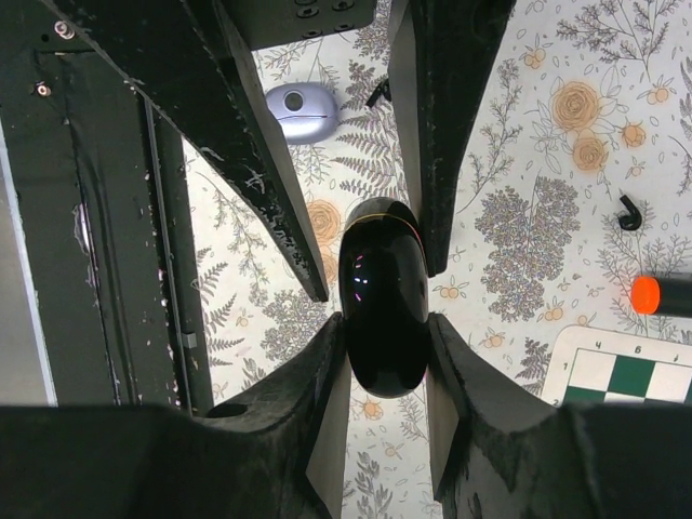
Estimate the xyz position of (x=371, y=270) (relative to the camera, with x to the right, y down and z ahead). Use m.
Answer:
(0.007, 0.003, 0.117)

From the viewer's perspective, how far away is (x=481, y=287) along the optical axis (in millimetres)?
410

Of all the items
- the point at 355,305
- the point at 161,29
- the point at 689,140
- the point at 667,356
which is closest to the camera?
the point at 161,29

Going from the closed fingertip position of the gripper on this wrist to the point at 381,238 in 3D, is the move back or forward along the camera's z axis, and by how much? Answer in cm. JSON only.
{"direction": "back", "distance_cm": 3.0}

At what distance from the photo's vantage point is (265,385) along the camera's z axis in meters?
0.090

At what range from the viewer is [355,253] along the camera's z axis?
11.9cm

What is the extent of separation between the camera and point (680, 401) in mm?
405

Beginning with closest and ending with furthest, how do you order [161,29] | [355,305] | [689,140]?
[161,29] < [355,305] < [689,140]

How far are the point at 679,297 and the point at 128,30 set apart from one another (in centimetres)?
42.5

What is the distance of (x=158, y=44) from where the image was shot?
8.4 centimetres

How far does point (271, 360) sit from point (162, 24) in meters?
0.391

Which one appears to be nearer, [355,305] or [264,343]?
[355,305]

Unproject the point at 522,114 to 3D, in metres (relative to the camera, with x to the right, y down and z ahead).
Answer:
(0.148, -0.122, 0.379)

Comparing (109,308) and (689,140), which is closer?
(689,140)

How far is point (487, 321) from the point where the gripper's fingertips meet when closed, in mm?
292

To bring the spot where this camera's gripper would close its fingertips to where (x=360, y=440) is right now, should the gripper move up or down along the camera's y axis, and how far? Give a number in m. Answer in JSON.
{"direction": "down", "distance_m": 0.156}

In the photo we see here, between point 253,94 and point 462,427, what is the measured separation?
0.081 meters

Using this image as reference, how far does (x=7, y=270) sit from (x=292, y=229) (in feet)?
1.464

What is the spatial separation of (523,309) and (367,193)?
0.575 feet

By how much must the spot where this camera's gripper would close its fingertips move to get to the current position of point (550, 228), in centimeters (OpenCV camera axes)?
(16.5, -4.7, 24.4)

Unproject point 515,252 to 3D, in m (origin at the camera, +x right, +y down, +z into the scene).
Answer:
(0.149, -0.006, 0.400)

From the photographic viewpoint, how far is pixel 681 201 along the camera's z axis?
0.375 m

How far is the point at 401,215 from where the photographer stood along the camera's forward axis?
0.410ft

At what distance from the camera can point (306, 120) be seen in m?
0.375

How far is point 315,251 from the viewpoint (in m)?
0.141

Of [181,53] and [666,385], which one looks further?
[666,385]

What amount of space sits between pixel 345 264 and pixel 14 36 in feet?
1.450
